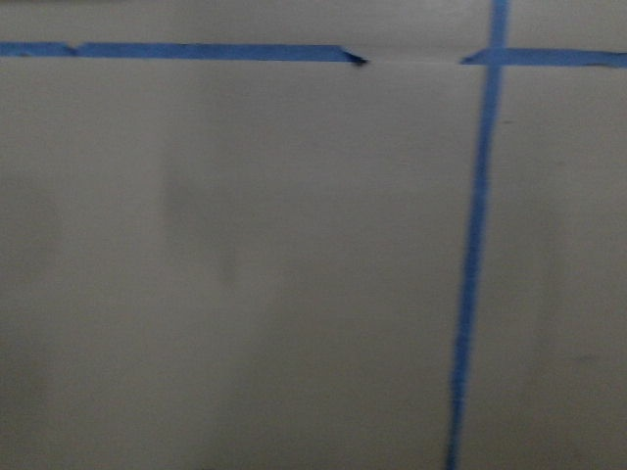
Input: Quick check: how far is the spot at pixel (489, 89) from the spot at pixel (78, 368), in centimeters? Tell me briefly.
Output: Around 30.7 cm, point to point.
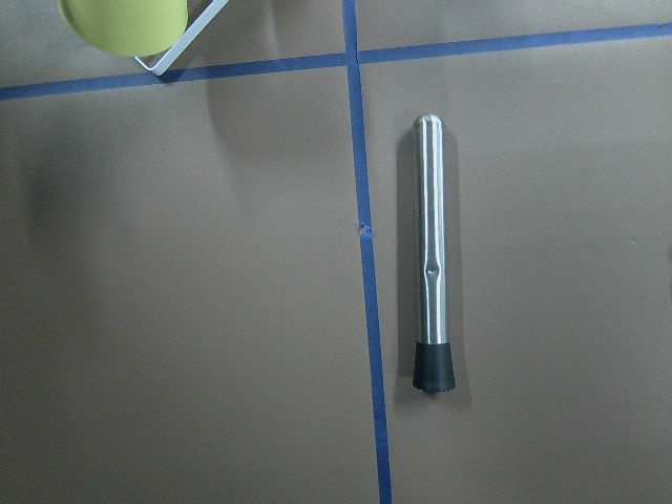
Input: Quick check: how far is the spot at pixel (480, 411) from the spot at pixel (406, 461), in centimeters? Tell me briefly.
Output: Around 7.1 cm, point to point.
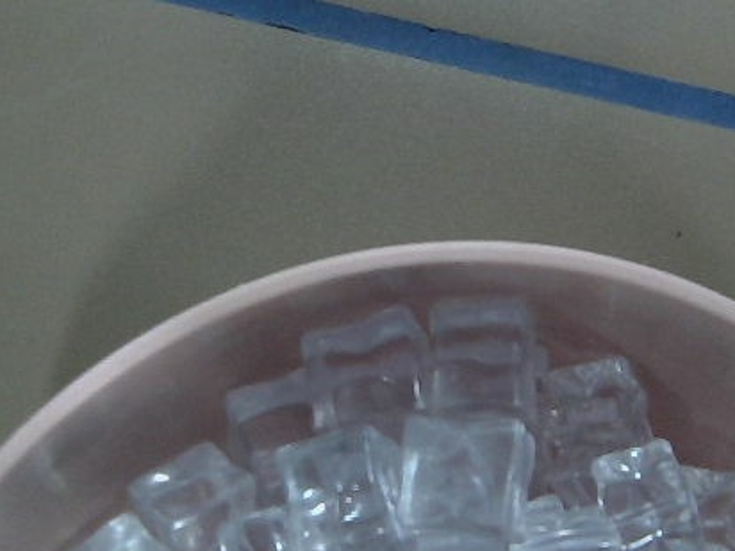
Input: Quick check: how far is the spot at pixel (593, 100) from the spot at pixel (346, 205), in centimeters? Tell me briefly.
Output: Around 7.6 cm, point to point.
